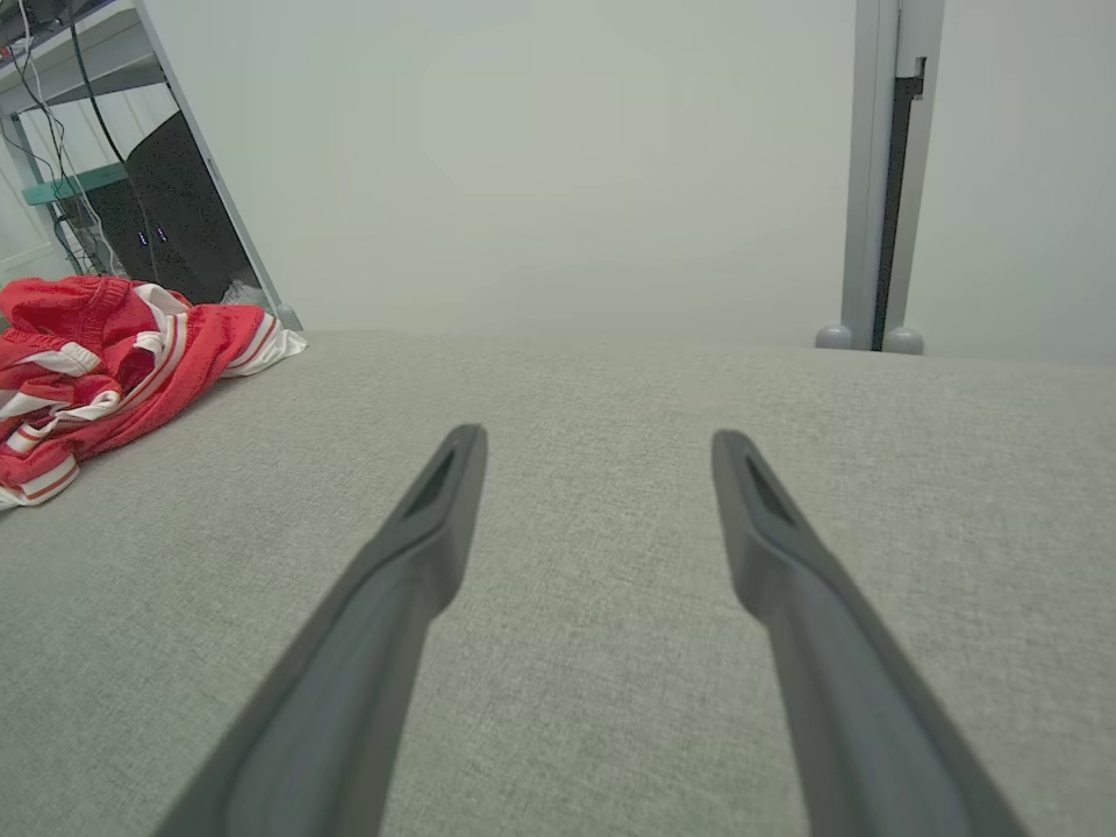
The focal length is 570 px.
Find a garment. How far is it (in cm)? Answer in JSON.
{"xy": [27, 399], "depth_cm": 36.1}
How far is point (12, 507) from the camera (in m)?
0.36
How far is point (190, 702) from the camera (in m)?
0.21
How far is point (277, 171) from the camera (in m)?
0.89
